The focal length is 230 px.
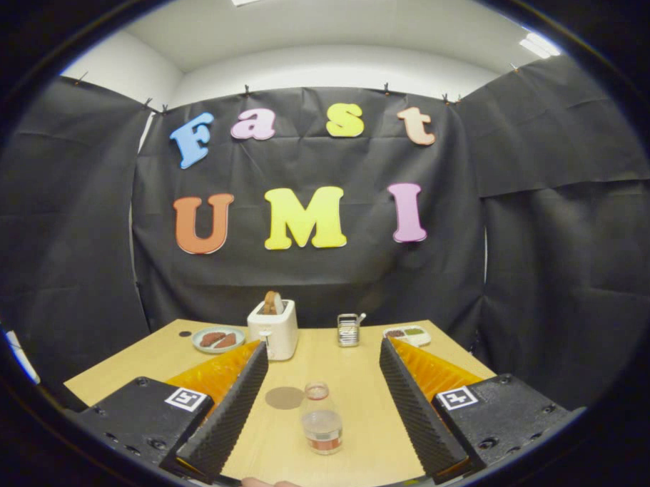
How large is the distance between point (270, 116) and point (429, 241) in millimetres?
1081

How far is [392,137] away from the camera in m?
1.036

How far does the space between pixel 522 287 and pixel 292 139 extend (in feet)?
4.369

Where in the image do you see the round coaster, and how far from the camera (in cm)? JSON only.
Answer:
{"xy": [283, 397], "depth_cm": 41.0}

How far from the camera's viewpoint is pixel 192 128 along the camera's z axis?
1.048 meters

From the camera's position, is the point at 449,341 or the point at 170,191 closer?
the point at 449,341

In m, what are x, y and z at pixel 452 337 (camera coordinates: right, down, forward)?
(0.658, 0.545, 0.980)

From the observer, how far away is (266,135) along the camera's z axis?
1.041m

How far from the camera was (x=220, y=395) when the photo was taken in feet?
0.241

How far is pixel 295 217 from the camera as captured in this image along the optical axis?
100.4cm

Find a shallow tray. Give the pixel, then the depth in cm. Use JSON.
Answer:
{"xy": [407, 334], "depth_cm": 72.7}

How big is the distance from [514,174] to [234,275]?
1.374 meters

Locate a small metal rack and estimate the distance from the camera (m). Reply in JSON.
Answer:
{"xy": [348, 329], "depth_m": 0.722}

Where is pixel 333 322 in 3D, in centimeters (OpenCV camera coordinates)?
(3.8, 39.8, 97.4)

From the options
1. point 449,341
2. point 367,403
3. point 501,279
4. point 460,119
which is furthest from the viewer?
point 460,119

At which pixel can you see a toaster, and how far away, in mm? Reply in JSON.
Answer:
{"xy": [273, 328], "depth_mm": 598}

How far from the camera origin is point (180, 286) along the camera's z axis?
97.2 centimetres

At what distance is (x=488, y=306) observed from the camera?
0.928m

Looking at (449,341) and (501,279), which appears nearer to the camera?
(449,341)

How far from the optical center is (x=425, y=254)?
3.268ft

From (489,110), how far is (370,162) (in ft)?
2.527

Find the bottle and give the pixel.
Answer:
[321, 418]
